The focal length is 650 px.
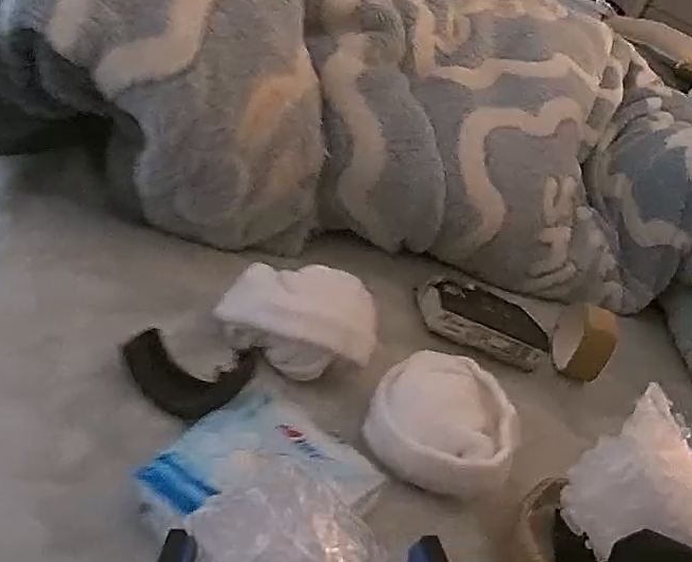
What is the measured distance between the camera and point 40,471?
0.189 meters

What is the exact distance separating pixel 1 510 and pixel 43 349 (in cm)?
7.6

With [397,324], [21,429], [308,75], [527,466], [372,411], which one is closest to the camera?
[21,429]

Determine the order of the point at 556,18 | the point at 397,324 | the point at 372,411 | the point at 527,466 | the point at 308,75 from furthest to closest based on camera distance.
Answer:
1. the point at 556,18
2. the point at 397,324
3. the point at 308,75
4. the point at 527,466
5. the point at 372,411

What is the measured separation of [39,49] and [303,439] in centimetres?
19.8

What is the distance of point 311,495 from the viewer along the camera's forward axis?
11.8 cm

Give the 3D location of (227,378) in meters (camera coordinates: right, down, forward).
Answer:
(-0.041, 0.033, 0.221)

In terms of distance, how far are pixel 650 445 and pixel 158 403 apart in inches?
6.53

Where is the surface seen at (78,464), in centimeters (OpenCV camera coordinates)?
(-8.8, 5.9, 19.5)

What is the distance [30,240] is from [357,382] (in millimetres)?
170

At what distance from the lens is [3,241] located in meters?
0.281

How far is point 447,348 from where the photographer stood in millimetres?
347

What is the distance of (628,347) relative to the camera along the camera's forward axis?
0.441m

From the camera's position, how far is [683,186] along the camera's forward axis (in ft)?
1.440

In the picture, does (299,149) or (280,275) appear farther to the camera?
(299,149)

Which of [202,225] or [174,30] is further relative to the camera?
[202,225]

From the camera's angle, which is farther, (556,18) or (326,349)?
(556,18)

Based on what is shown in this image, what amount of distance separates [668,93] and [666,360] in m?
0.278

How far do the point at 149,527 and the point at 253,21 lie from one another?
0.714ft

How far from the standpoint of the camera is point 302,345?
0.838ft

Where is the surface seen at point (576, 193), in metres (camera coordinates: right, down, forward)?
(0.166, -0.067, 0.447)

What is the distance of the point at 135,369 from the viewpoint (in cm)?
22.8

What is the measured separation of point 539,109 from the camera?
1.370 ft
